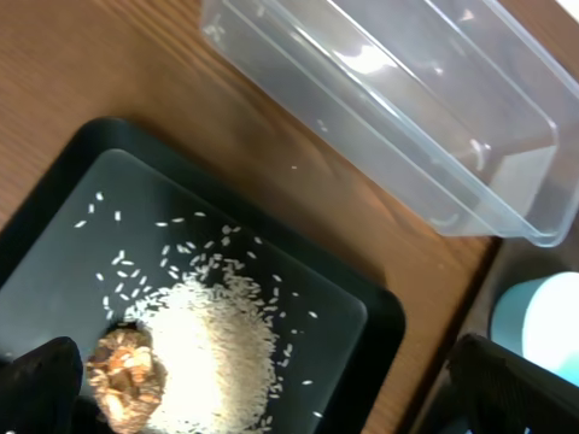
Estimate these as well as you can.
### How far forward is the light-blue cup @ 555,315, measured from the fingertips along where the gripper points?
Around 0.221 m forward.

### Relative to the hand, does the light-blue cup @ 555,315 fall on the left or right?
right

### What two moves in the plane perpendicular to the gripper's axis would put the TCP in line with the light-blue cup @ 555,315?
You'd move 0.276 m right and 0.174 m down.

